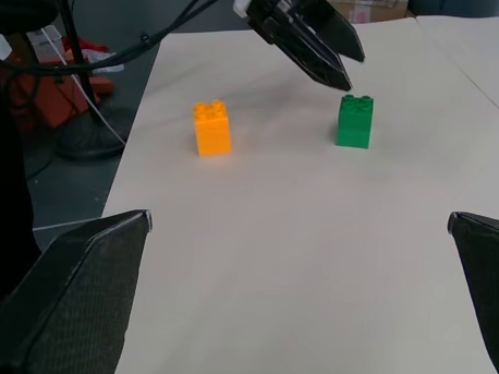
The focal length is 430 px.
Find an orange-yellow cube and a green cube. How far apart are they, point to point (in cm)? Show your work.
Orange-yellow cube: at (213, 134), depth ≈ 37.8 cm
Green cube: at (353, 132), depth ≈ 38.9 cm
Offset in the image plane ≈ 12.5 cm
Depth offset = 38.9 − 37.8 = 1.1 cm
Straight-line distance = √(offset in the image plane² + depth offset²) = √(12.5² + 1.1²) = 12.5 cm
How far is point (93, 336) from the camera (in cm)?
7.0
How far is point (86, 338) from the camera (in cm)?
6.8
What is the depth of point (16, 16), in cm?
33.3
